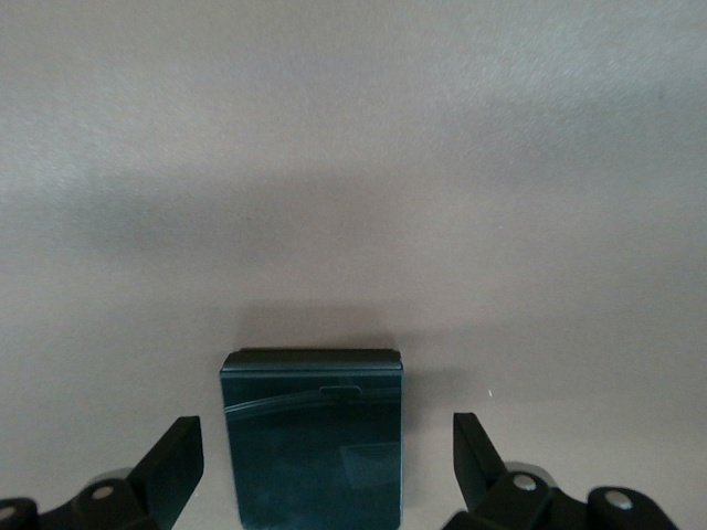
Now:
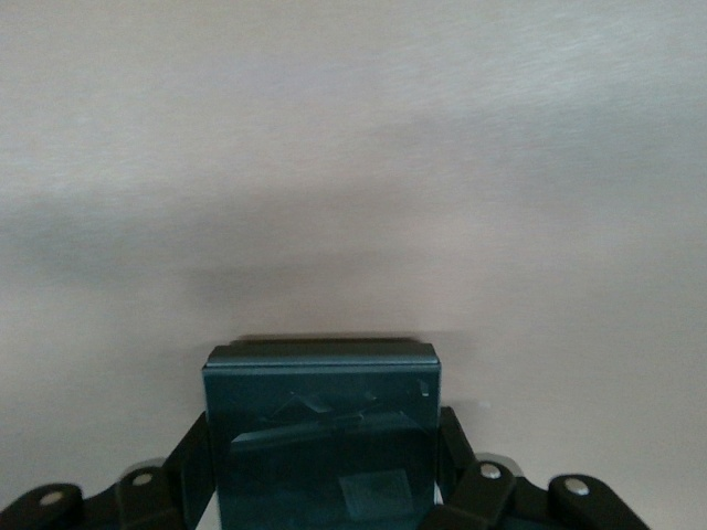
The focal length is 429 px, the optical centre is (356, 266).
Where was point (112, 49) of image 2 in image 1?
[195, 99]
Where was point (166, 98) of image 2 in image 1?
[237, 139]
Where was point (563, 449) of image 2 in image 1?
[558, 433]
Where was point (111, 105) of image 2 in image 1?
[192, 144]
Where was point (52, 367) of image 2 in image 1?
[138, 352]
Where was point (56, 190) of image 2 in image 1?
[146, 211]
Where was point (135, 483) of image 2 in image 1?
on the gripper
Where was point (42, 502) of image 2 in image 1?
on the gripper
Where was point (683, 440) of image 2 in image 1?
[662, 429]
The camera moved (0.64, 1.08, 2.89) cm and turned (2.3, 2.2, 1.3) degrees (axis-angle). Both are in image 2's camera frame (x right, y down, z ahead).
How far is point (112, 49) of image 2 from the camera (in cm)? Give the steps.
Match in image 1: (195, 99)
Lens distortion: small
Corrected for the turn = (195, 99) rotated by (-2.3, -2.2, -1.3) degrees = (175, 120)
Shift in y = 120 − 49 = 71 px
Pixels from centre = 120 − 266 = -146 px
Depth = (focal length × move down − pixels from centre × move ahead) / shift = (429 × 1.08 − (-146) × 2.89) / 71 = (463.32 − (-421.94)) / 71 = 885.26 / 71 = 12.5 cm
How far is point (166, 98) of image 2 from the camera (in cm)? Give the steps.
Match in image 1: (237, 139)
Lens distortion: small
Corrected for the turn = (237, 139) rotated by (-2.3, -2.2, -1.3) degrees = (218, 159)
Shift in y = 159 − 98 = 61 px
Pixels from centre = 159 − 266 = -107 px
Depth = (focal length × move down − pixels from centre × move ahead) / shift = (429 × 1.08 − (-107) × 2.89) / 61 = (463.32 − (-309.23)) / 61 = 772.55 / 61 = 12.7 cm
